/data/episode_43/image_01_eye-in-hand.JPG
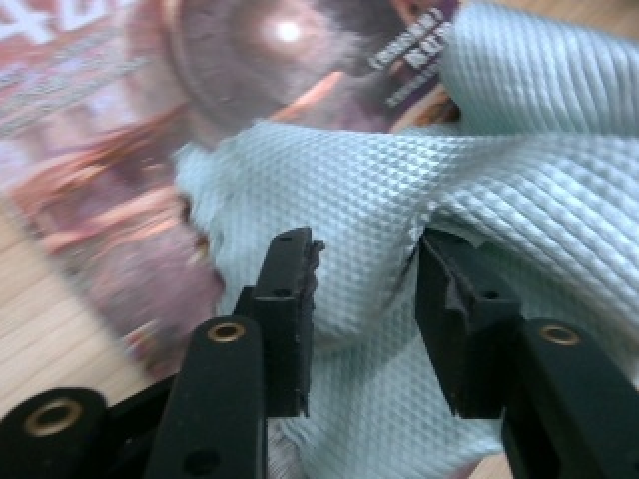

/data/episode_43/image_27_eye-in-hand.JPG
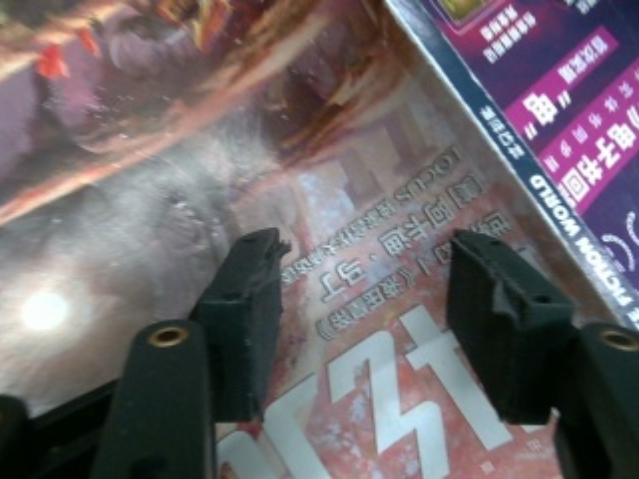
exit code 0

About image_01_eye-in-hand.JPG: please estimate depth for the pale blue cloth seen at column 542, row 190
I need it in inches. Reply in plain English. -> Estimated at 3.5 in.
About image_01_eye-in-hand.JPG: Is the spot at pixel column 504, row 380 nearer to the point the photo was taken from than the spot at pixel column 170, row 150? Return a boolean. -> true
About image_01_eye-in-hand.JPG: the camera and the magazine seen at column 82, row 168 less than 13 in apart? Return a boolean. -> true
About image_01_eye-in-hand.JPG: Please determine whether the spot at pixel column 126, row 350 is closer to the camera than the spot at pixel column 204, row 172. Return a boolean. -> true
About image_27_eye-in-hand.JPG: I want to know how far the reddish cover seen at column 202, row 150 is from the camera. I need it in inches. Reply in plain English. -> Looks like 4.9 in.
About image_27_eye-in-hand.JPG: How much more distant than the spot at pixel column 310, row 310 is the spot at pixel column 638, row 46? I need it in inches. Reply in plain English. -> My estimate is 2.1 in.
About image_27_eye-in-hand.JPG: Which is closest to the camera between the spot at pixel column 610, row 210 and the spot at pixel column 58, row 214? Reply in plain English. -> The spot at pixel column 58, row 214, it seems.
